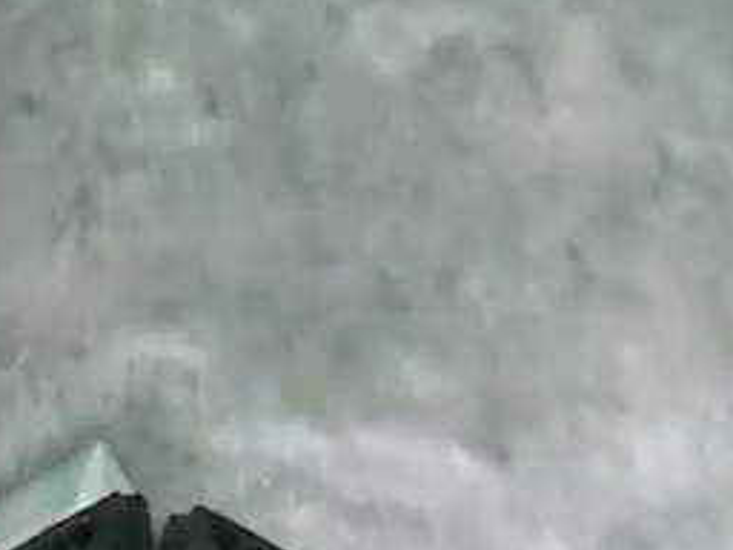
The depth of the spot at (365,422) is 14.7 centimeters.
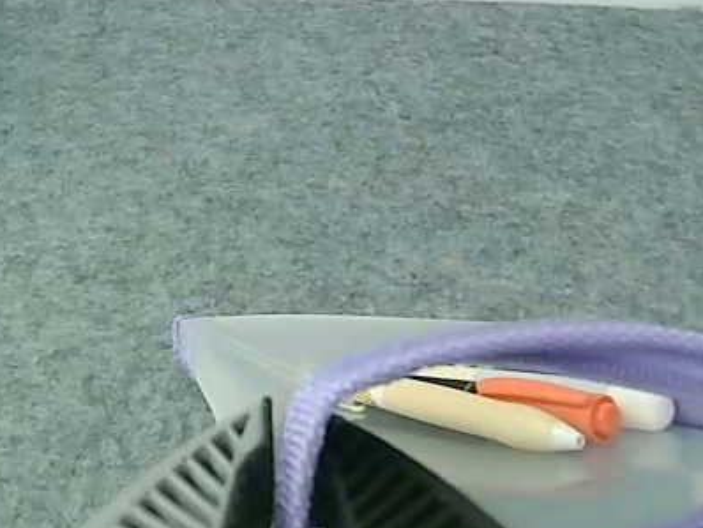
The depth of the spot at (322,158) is 39.9 centimeters.
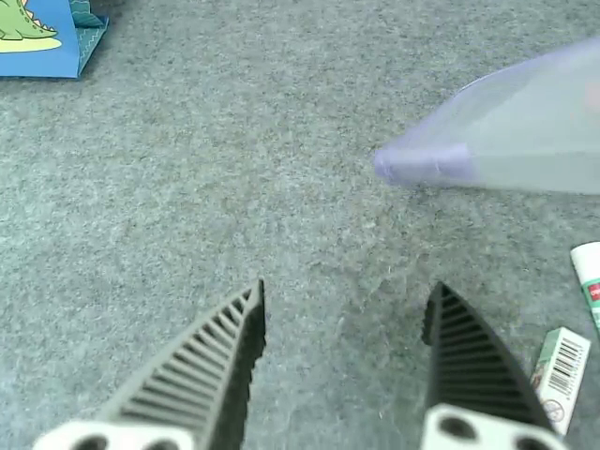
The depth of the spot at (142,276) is 27.7 centimeters.
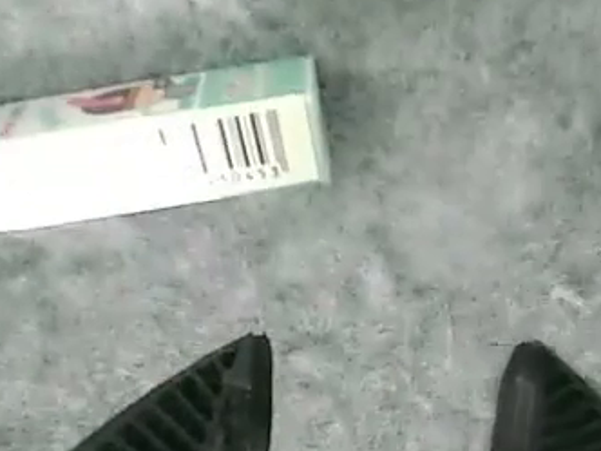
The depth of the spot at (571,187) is 14.6 centimeters.
